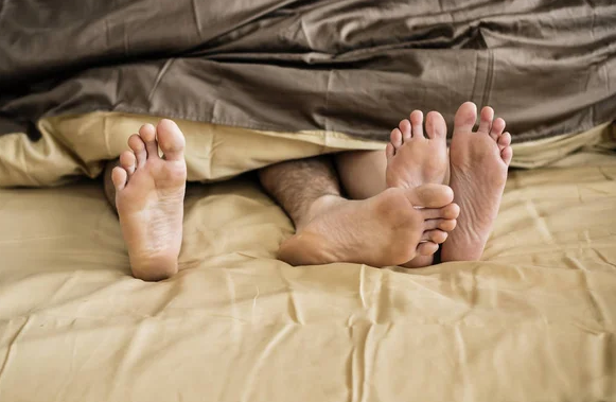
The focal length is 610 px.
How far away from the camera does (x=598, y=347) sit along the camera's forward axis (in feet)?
2.15

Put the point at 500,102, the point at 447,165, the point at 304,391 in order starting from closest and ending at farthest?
the point at 304,391 → the point at 447,165 → the point at 500,102

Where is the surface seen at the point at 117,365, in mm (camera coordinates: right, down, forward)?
(-206, 177, 661)

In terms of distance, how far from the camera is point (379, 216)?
828 millimetres

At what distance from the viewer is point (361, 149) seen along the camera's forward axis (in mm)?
1064

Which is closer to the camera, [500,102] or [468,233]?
[468,233]

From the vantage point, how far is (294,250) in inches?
35.4

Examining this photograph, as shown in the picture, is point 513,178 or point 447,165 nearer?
point 447,165

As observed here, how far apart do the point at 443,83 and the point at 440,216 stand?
354 mm

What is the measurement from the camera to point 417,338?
68 cm

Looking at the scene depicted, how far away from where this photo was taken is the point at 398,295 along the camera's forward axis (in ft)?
2.49

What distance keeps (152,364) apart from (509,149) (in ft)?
1.85

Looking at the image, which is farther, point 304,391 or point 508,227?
point 508,227

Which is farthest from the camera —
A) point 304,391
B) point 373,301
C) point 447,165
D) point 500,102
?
point 500,102

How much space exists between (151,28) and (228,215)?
0.35 m

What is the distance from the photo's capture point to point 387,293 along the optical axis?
771 millimetres

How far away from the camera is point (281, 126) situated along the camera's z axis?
104 cm

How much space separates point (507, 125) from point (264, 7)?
0.48 meters

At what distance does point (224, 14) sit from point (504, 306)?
0.67 meters

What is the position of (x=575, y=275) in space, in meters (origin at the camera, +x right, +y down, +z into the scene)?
(0.34, 0.10, 0.79)

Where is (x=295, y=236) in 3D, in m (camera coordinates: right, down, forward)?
(-0.02, 0.05, 0.91)

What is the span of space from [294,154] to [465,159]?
31 centimetres

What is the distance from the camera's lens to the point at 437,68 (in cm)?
107
